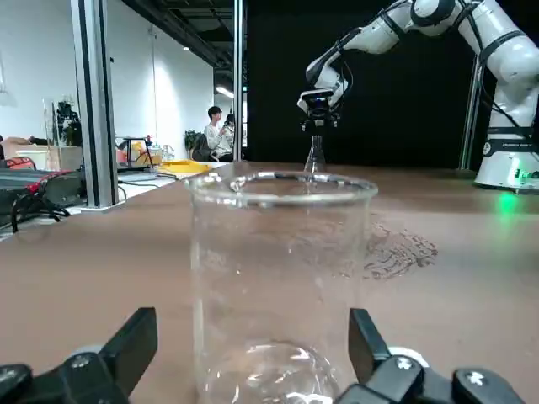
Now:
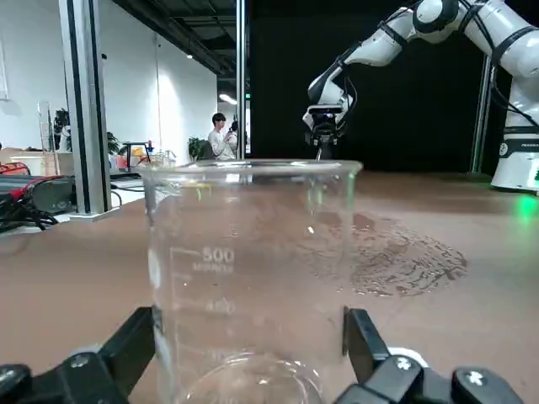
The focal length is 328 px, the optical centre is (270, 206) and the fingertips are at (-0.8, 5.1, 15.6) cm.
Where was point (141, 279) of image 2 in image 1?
[153, 269]
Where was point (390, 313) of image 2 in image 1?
[365, 294]
